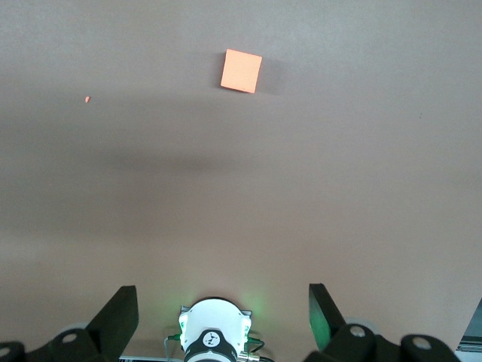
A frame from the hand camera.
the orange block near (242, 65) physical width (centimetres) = 6.1
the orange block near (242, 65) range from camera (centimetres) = 50.9
